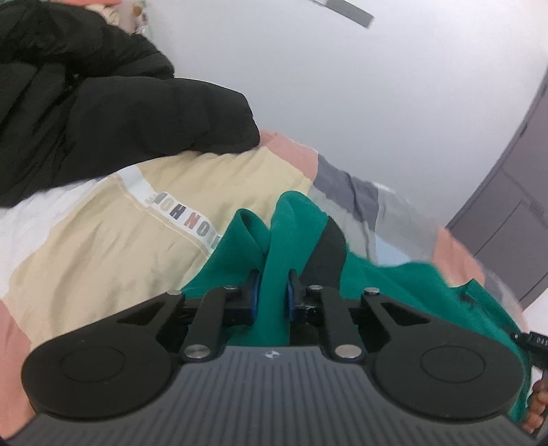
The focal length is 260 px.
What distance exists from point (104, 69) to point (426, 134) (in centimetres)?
158.7

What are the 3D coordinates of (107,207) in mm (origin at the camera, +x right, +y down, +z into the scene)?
(-184, -15, 238)

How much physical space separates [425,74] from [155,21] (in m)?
1.634

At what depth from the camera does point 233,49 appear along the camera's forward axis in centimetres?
120.1

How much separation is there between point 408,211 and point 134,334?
56.8 centimetres

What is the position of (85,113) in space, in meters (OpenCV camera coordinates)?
(-0.250, -0.141, 0.245)

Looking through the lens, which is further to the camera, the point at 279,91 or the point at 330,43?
the point at 279,91

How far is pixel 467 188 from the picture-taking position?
1435 mm

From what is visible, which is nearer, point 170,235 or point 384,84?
point 170,235

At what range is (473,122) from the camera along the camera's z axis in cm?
117.0

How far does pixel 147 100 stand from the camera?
301mm

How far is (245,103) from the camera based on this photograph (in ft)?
1.457

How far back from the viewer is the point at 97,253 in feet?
0.652

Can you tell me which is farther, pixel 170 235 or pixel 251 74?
pixel 251 74

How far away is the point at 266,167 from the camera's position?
1.444 feet

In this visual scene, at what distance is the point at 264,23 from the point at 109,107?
1.236 meters

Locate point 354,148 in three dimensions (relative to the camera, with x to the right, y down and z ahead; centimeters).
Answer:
(47.4, -43.6, 145.4)

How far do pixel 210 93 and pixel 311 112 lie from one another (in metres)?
1.121

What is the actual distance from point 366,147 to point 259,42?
876 millimetres

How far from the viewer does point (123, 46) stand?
37.2 centimetres

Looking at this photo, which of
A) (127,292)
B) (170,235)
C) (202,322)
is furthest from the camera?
(170,235)

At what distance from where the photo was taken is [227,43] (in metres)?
1.179

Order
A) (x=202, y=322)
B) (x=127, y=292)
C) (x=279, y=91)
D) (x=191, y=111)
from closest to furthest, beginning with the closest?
(x=202, y=322)
(x=127, y=292)
(x=191, y=111)
(x=279, y=91)
